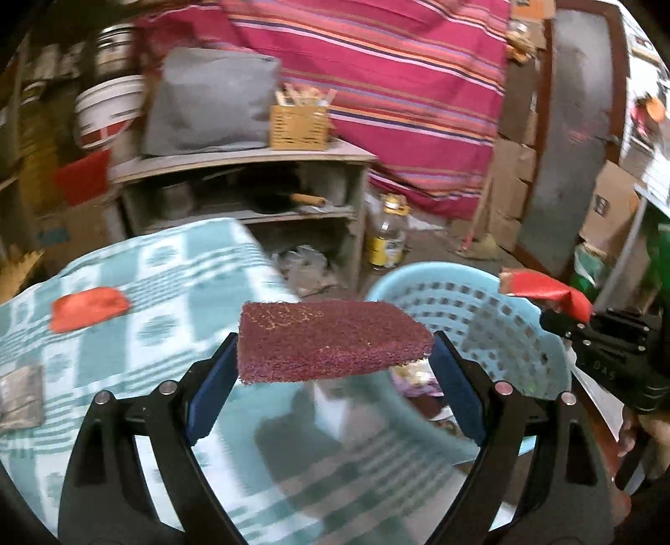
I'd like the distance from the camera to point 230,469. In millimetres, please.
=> Approx. 128 mm
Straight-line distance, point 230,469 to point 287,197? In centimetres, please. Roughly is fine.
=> Approx. 69 cm
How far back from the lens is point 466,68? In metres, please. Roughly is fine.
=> Approx. 0.89 m
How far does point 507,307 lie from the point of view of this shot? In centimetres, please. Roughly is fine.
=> Approx. 29 cm
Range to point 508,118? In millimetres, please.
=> Approx. 1138 mm
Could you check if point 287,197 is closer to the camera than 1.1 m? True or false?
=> True
